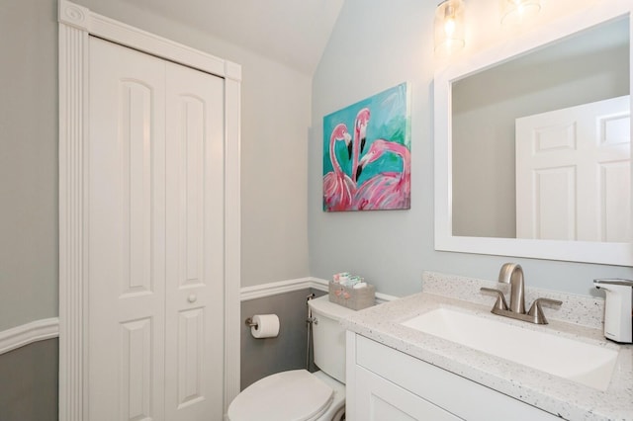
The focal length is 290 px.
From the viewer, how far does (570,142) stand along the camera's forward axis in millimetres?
943

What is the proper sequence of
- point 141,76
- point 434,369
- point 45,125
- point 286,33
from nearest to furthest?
point 434,369 < point 45,125 < point 141,76 < point 286,33

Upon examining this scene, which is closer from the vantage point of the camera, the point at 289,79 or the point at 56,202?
the point at 56,202

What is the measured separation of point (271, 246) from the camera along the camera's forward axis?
1.77 meters

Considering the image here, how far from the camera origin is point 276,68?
179 centimetres

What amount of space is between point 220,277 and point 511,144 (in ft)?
4.72

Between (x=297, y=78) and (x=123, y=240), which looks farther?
(x=297, y=78)

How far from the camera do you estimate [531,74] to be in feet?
3.39

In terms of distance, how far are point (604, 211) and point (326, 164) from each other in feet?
4.06

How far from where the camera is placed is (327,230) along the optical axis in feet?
5.92

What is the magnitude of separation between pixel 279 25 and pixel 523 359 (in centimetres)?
187

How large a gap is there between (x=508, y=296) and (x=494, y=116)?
0.68 metres

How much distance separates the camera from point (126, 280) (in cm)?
128

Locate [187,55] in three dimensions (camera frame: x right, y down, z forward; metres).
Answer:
(-0.62, -0.75, 1.43)

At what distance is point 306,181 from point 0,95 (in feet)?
4.58

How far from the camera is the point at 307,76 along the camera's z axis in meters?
1.93

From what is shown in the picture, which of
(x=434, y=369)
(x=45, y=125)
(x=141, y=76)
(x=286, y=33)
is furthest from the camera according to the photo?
(x=286, y=33)

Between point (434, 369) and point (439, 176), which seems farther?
point (439, 176)

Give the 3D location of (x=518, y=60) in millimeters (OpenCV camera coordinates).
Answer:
(724, -537, 1055)

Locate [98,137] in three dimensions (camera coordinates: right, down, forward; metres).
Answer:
(-0.90, -0.30, 1.22)

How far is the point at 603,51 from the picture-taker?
35.0 inches

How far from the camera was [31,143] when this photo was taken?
3.52 feet

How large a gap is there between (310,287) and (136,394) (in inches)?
40.4
